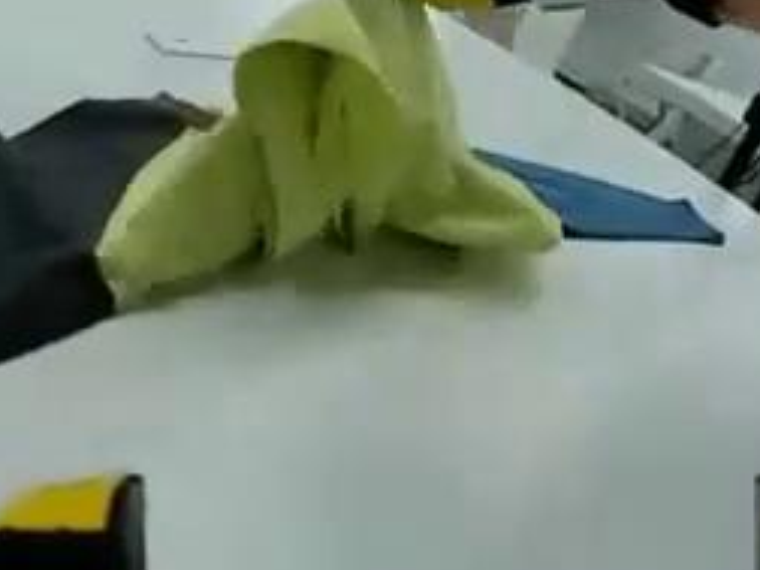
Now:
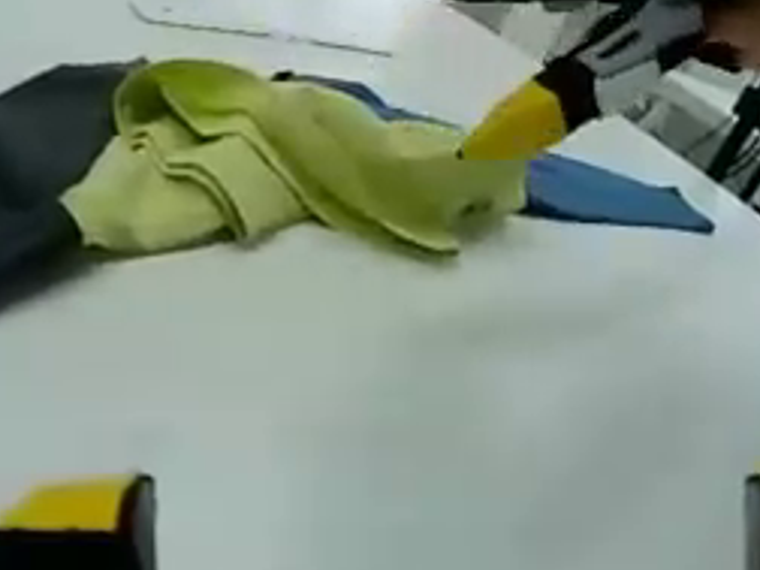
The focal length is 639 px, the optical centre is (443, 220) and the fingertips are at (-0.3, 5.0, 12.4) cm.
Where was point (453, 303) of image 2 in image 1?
[469, 326]
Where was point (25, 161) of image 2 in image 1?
[51, 198]
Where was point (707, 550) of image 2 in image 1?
[712, 558]
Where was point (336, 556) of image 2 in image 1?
out of view
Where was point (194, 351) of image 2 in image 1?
[218, 375]
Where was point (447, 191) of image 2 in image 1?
[461, 209]
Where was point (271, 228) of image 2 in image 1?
[291, 251]
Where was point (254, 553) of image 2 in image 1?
[268, 568]
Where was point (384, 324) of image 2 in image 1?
[402, 349]
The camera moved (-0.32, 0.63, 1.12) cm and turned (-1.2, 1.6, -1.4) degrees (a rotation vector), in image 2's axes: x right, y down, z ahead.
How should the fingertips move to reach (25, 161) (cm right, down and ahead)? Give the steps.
Same point in image 1: (51, 198)
Lens distortion: too large to triangulate
Estimated depth ≈ 24.3 cm
Right of the camera ≈ -18.9 cm
Down from the camera ≈ -2.7 cm
From the fingertips = (right, down, depth) − fingertips = (-18.9, -2.7, 24.3) − (-0.3, 5.0, 12.4) = (-18.6, -7.7, 11.9) cm
Between the fingers? no
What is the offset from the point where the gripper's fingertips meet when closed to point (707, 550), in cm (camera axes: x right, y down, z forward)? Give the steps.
Same point in image 1: (712, 558)
Lens distortion: too large to triangulate
Estimated depth ≈ 23.0 cm
Right of the camera ≈ 11.3 cm
Down from the camera ≈ 14.1 cm
From the fingertips = (right, down, depth) − fingertips = (11.3, 14.1, 23.0) − (-0.3, 5.0, 12.4) = (11.6, 9.1, 10.6) cm
Between the fingers? no
